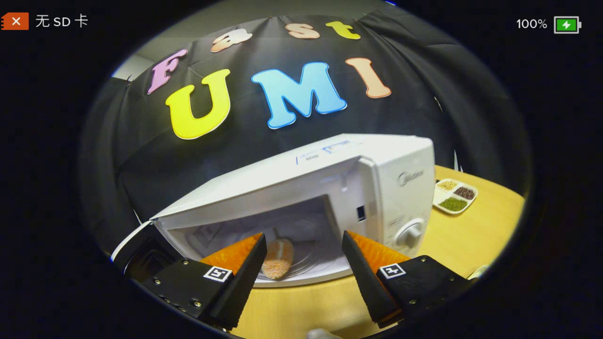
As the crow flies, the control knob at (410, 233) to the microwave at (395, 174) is 9 centimeters.
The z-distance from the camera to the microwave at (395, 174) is 11 centimeters.
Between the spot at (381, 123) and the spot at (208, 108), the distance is 73 centimeters.
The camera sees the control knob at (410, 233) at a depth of 13 centimeters.
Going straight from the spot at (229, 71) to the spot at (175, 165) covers 50 centimeters.
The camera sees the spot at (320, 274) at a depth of 21 centimeters.
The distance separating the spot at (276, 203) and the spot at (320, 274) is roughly 19 centimeters.
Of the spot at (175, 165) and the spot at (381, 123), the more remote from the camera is the spot at (381, 123).
